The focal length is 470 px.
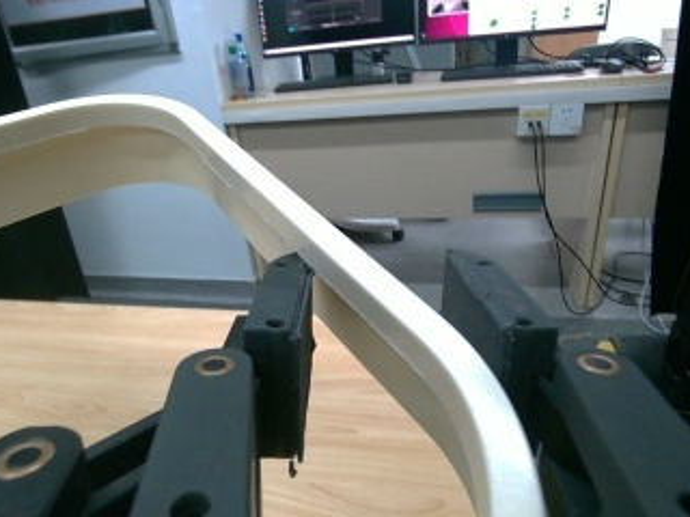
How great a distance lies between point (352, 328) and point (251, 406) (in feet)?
0.160

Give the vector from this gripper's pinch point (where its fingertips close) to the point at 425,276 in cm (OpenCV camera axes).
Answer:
(31.1, 6.4, 173.9)

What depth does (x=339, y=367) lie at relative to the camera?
0.478 meters

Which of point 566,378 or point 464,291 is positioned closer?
point 566,378

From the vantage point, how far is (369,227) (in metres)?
2.165

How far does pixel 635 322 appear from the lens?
1481mm

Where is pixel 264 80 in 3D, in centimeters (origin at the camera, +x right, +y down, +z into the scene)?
(-31.1, -68.3, 178.7)

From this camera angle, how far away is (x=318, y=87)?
1.654 m

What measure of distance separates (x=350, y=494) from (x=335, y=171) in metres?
1.304

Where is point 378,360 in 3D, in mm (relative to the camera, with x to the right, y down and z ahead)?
(7, 22, 101)

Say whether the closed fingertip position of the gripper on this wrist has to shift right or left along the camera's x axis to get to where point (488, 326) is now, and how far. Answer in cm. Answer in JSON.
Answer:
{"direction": "right", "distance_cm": 1.8}

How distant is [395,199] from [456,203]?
7.72 inches

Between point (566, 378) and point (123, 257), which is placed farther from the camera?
point (123, 257)

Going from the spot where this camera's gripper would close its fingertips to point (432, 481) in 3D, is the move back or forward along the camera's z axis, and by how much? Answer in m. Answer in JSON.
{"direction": "forward", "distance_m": 0.235}

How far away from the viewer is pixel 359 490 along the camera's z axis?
34.5 cm

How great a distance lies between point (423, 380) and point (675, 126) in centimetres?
122.7

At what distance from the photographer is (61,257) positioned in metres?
1.643

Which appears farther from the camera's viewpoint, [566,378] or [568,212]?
[568,212]

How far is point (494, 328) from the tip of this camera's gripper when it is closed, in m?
0.038

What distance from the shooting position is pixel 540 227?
216.1 centimetres

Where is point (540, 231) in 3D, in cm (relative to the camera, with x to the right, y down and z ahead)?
(87.9, -12.2, 211.6)

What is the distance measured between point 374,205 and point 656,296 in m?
0.850

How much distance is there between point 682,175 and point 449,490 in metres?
1.068

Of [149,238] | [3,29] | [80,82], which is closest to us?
[3,29]

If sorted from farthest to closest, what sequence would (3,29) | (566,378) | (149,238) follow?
1. (149,238)
2. (3,29)
3. (566,378)

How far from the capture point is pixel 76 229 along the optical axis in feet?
6.180

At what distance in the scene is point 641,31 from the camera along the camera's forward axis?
196.1 cm
